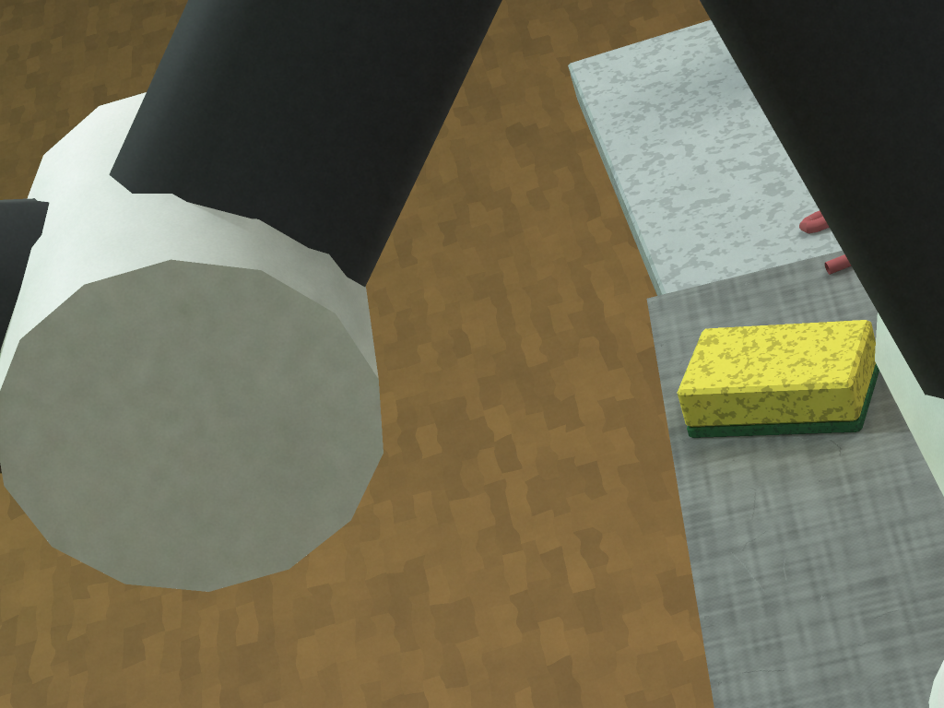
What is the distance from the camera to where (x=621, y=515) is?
7.688 feet

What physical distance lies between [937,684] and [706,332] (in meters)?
0.302

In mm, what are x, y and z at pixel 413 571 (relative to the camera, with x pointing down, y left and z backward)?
(221, 60, -2361)

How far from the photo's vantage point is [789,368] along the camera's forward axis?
1095mm

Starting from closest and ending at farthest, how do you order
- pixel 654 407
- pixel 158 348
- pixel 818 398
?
pixel 158 348 → pixel 818 398 → pixel 654 407

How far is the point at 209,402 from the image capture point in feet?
2.001

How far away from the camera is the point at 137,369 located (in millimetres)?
603

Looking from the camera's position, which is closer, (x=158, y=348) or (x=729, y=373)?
(x=158, y=348)

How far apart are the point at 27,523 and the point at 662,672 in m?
0.861

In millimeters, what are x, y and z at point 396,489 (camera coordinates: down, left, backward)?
(145, 81, -2495)

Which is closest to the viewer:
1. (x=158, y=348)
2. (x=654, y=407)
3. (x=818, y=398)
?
(x=158, y=348)

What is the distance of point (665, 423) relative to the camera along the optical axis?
8.073 feet

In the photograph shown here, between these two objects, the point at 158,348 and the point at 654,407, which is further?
the point at 654,407

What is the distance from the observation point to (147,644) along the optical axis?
2.379 meters

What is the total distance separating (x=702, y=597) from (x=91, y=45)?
9.812ft

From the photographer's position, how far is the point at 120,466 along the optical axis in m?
0.617

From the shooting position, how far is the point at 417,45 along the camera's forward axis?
24.29 inches

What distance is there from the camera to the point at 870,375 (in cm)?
110.5

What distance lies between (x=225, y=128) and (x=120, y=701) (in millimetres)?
1768

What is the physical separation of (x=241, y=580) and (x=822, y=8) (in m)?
0.231

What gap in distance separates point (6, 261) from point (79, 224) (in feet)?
0.094

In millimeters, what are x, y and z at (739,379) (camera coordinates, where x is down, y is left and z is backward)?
(12, -127, -1099)

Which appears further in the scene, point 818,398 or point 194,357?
point 818,398
